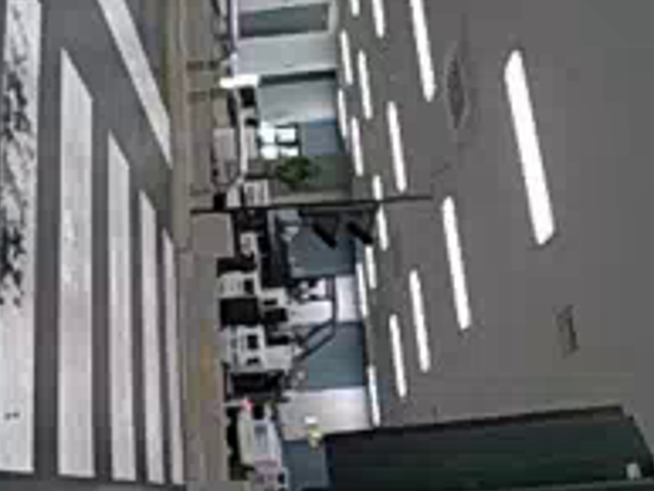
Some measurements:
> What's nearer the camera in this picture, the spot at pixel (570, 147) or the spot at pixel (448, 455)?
The spot at pixel (448, 455)
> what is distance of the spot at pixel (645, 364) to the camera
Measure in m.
3.60 metres
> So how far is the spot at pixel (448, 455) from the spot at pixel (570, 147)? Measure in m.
3.04 metres
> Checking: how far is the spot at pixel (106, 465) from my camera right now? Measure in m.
3.86 metres
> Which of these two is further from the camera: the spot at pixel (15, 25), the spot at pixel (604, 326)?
The spot at pixel (604, 326)
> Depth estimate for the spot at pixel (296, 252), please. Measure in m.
9.46 metres
